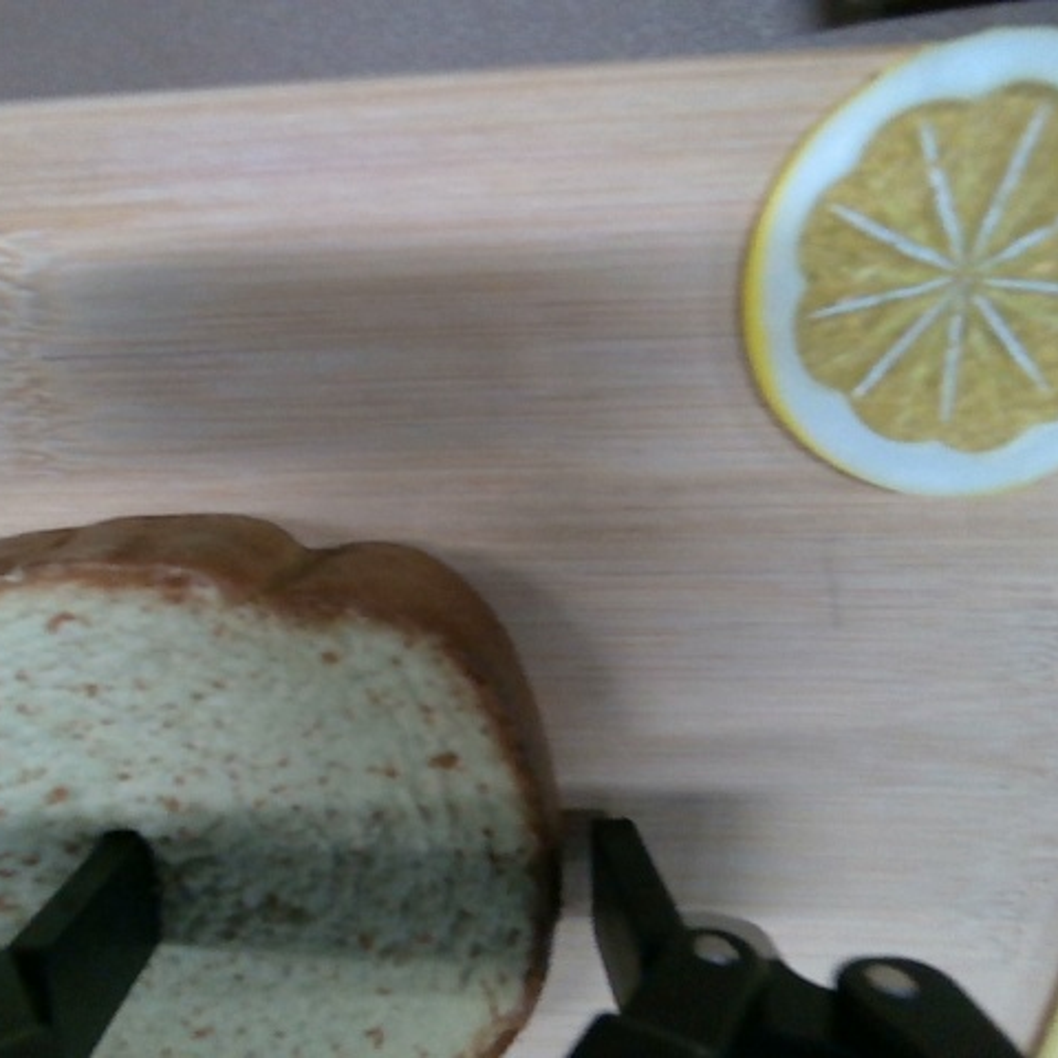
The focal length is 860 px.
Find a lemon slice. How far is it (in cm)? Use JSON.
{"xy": [940, 292], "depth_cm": 11.3}
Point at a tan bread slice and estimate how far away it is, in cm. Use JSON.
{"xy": [307, 721], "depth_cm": 12.6}
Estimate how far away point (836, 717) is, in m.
0.137
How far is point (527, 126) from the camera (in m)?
0.114
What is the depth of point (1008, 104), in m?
0.105
